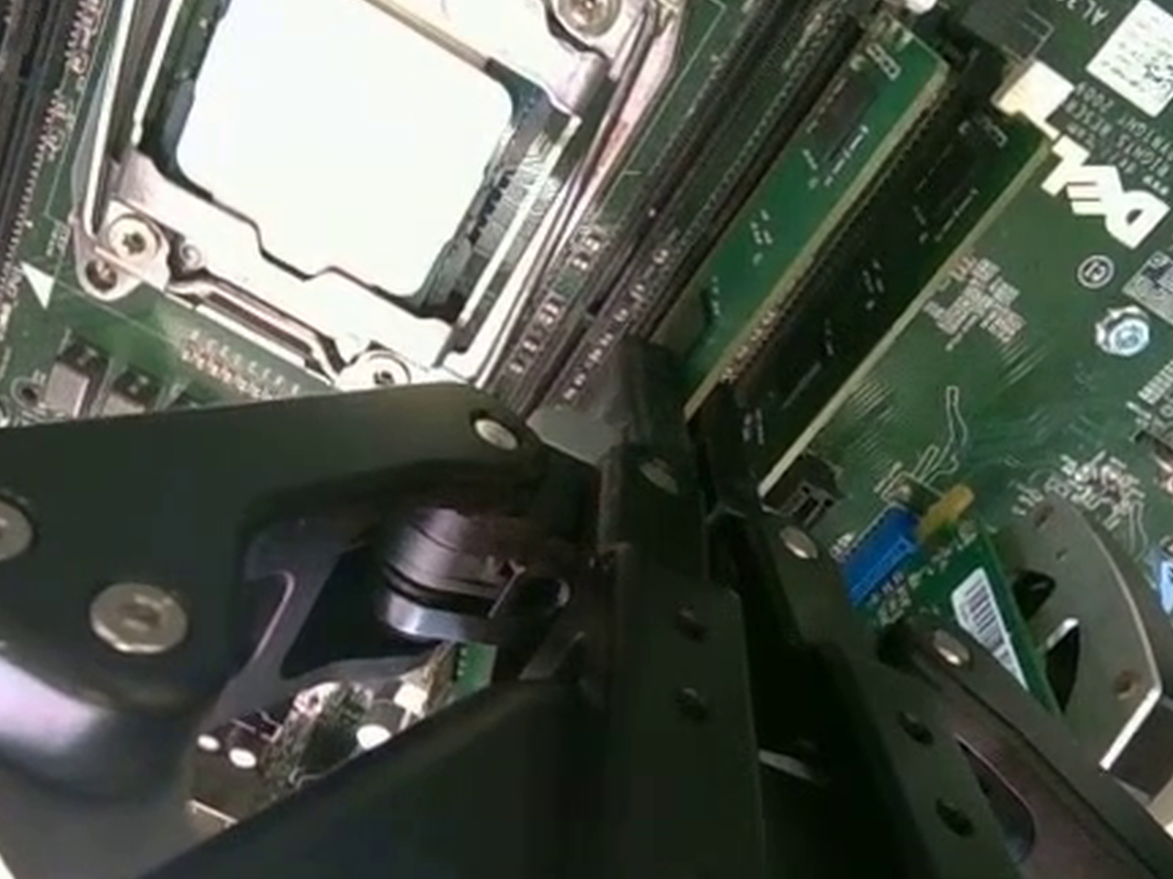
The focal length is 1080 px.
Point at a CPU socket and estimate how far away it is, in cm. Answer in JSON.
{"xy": [371, 121], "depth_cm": 16.0}
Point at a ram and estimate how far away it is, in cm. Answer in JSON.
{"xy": [820, 227], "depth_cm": 14.4}
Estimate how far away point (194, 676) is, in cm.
7.2
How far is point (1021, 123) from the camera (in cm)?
13.5
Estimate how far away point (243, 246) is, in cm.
17.4
